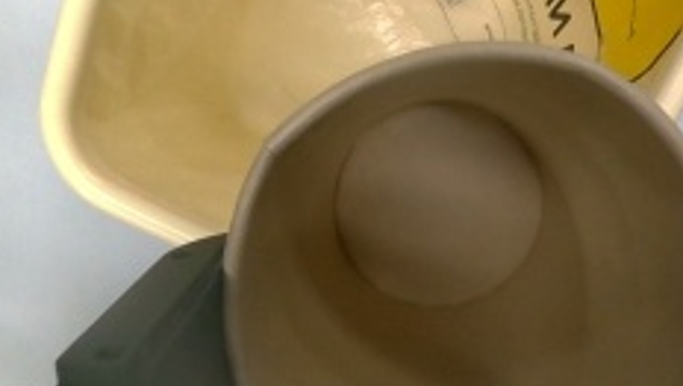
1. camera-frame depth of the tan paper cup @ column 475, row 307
6.7 inches.
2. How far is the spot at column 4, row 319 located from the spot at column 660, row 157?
14.3 inches.
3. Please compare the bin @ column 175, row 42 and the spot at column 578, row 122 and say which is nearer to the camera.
The spot at column 578, row 122.
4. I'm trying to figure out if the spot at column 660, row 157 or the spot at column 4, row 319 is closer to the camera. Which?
The spot at column 660, row 157.
